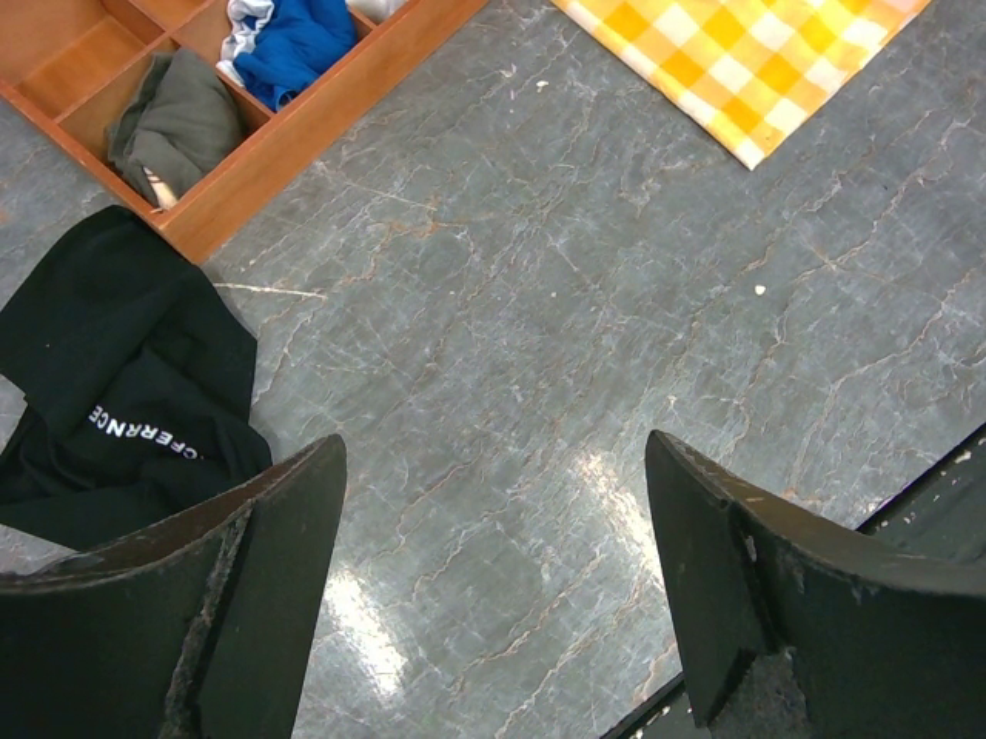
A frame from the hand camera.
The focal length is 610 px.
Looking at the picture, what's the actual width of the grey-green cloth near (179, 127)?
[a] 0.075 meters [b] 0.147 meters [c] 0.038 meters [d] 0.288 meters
[a]
